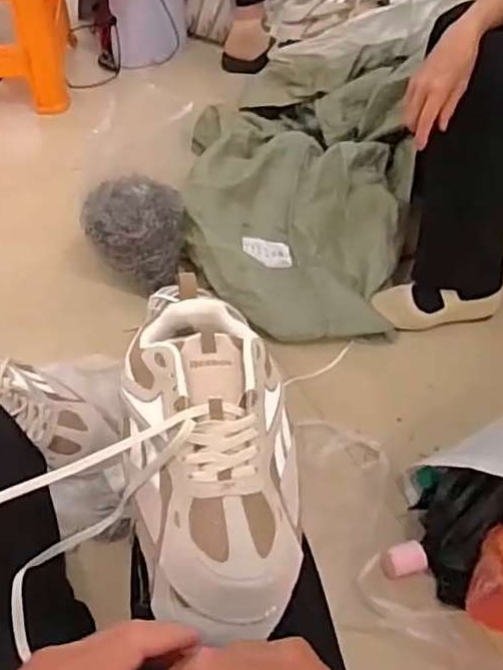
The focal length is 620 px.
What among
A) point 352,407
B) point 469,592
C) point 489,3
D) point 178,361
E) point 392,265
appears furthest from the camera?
point 392,265

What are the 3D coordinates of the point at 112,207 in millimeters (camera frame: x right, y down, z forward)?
(-251, -228, 1090)

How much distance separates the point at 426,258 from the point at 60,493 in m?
0.788

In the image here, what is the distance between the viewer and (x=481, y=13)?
961mm

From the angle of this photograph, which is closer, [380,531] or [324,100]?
[380,531]

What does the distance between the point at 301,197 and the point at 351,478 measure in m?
0.598

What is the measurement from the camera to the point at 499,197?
115.8 centimetres

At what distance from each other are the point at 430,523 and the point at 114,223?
703mm

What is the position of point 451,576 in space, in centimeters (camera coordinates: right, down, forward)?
(26.7, 33.2, 90.2)

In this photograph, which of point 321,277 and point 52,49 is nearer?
point 321,277

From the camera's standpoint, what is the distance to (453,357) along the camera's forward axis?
1213 mm

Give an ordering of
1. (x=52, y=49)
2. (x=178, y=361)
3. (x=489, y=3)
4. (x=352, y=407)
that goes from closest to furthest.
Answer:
(x=178, y=361)
(x=489, y=3)
(x=352, y=407)
(x=52, y=49)

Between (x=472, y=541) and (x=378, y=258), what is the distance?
1.916ft

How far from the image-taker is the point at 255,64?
5.614ft

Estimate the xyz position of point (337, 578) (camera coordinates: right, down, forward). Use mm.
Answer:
(122, 363, 953)

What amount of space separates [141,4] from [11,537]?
153.5 centimetres

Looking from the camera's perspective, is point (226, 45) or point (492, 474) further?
point (226, 45)

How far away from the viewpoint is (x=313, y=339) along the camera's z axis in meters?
1.180

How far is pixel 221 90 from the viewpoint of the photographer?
1.667 m

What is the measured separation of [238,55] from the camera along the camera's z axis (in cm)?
171.0

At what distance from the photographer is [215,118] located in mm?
1431

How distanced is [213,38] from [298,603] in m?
1.655

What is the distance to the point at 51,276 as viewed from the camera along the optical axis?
118.5 cm
